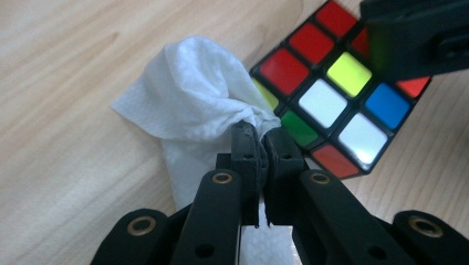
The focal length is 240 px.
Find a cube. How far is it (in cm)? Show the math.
Position in the image: (333, 93)
Edges: (280, 44), (393, 136)
Size in the image = √((393 - 280)² + (136 - 44)²) = 146 px
Actual size ≈ 5.4 cm
Depth = focal length × actual size / size in the image = 240 × 5.4 / 146 = 8.9 cm
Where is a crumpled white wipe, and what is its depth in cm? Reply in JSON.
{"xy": [194, 89], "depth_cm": 8.5}
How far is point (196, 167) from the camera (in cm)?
10.0
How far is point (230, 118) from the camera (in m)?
0.088
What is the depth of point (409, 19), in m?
0.074
